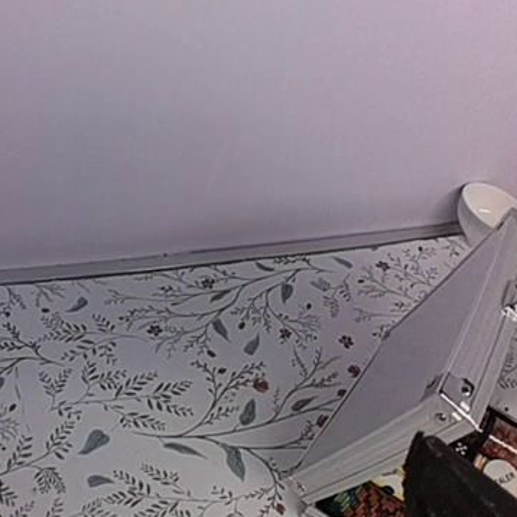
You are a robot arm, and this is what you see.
### Right or left: which way to slide the gripper toward the case lid located at (428, 380)?
right

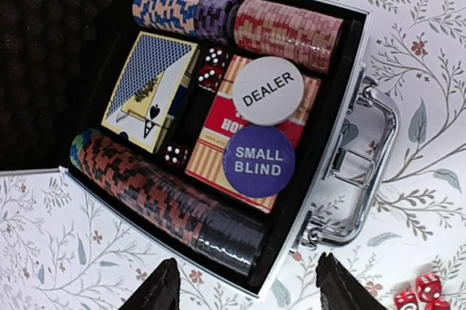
### Right or left: which way to slide the gripper toward the red die located at (429, 286)?
right

